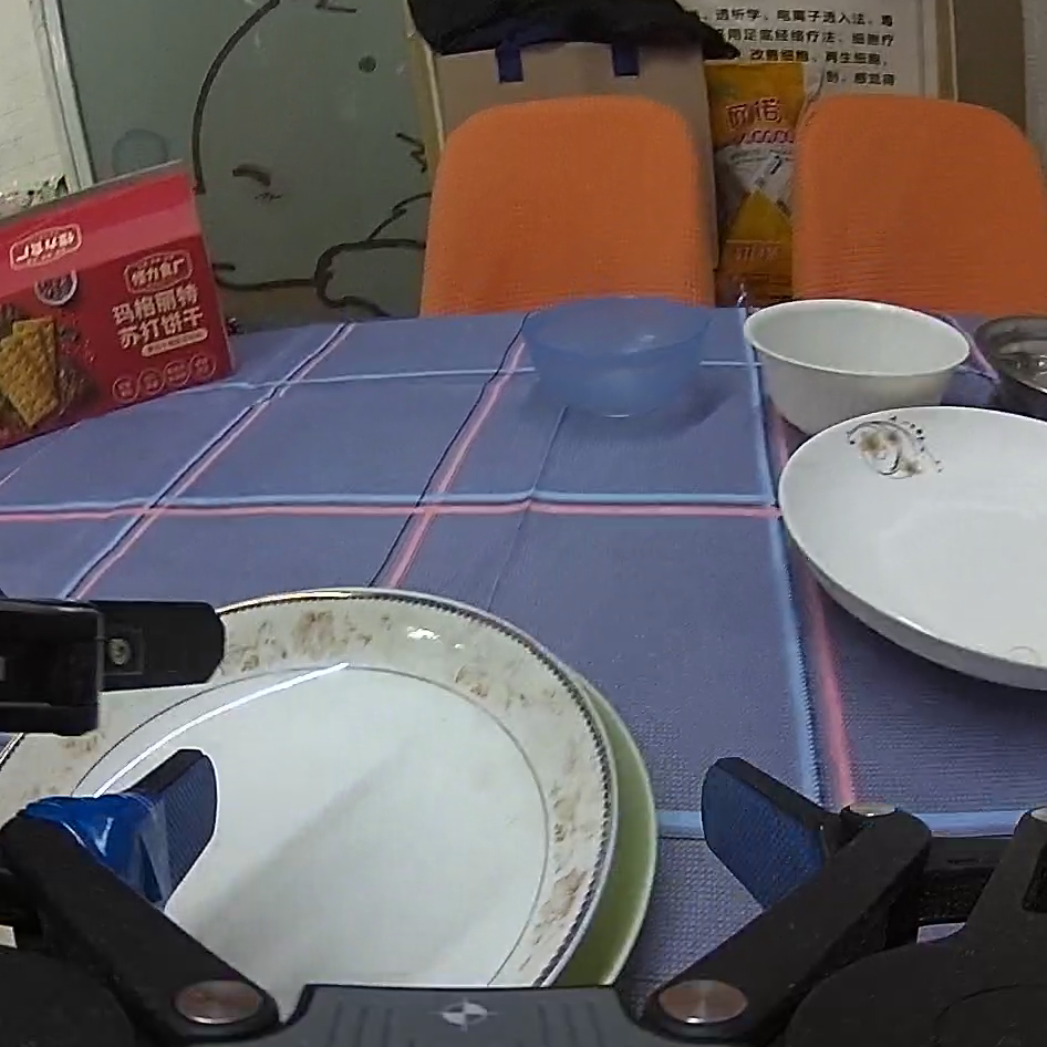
Measured in real life, the narrower of the blue bowl near (x=601, y=370) and the red carton near (x=54, y=315) is the blue bowl.
From the camera's view, relative to the blue bowl near (x=601, y=370), the red carton near (x=54, y=315) is on the left.
